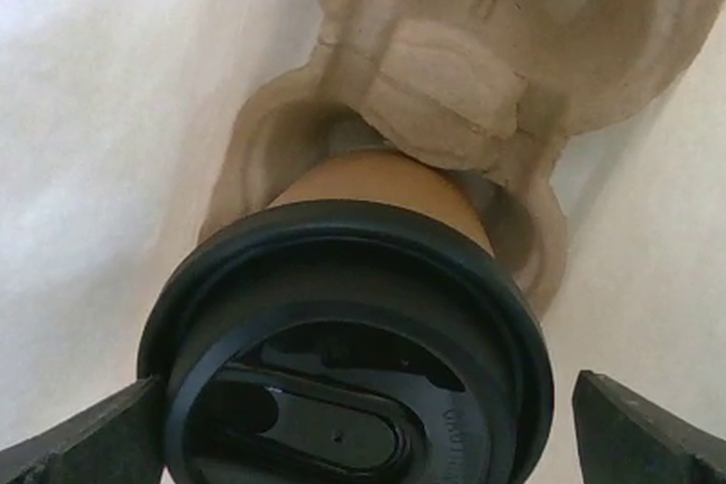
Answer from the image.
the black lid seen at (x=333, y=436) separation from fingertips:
1.4 centimetres
